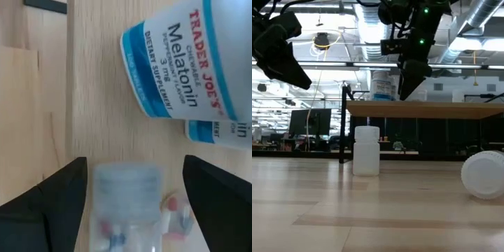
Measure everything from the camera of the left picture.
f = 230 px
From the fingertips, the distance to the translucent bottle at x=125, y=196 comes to 2.2 centimeters.
